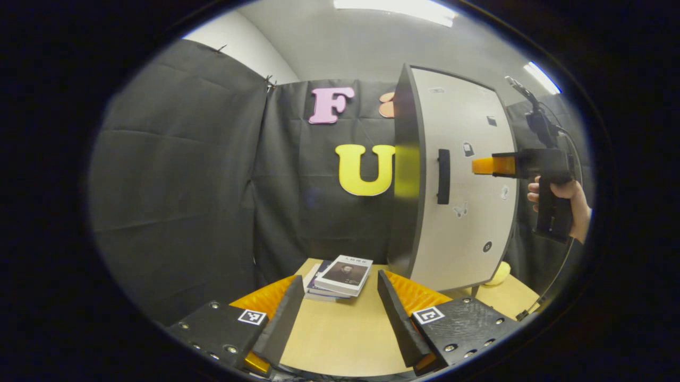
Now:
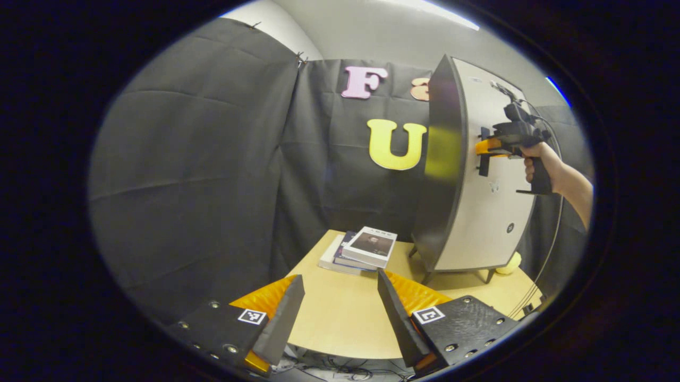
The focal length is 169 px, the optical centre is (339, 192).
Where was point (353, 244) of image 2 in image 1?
[325, 275]
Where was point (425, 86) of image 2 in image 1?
[391, 101]
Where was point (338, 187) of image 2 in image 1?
[311, 217]
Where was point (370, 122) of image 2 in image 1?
[337, 148]
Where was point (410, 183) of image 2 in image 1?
[383, 208]
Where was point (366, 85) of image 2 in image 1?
[333, 107]
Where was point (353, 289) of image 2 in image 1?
[330, 315]
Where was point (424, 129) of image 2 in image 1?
[393, 150]
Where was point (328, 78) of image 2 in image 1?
[295, 104]
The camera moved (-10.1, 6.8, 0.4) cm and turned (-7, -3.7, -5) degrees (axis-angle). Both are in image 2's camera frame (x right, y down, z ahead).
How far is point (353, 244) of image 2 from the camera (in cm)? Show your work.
In image 1: (325, 275)
Lens distortion: too large to triangulate
Estimated depth ≈ 64.9 cm
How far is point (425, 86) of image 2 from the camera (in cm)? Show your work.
In image 1: (391, 101)
Lens distortion: too large to triangulate
Estimated depth ≈ 84.4 cm
